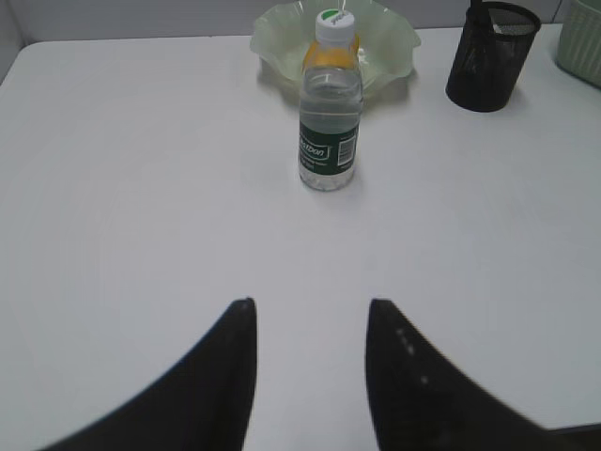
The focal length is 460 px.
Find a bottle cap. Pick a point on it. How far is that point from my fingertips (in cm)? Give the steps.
Where the fingertips would meet: pixel (309, 331), depth ~ 12.0 cm
Bottle cap: pixel (334, 23), depth ~ 36.5 cm
Ahead = object depth - fingertip depth = 36.5 - 12.0 = 24.5 cm
Right of the fingertips ~ 2.5 cm
Down from the fingertips ~ -17.7 cm
Straight-line distance = sqrt(ahead**2 + right**2 + down**2) = sqrt(24.5**2 + 2.5**2 + (-17.7)**2) = 30.3 cm
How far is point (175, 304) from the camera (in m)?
0.388
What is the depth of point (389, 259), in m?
0.423
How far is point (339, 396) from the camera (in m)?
0.342
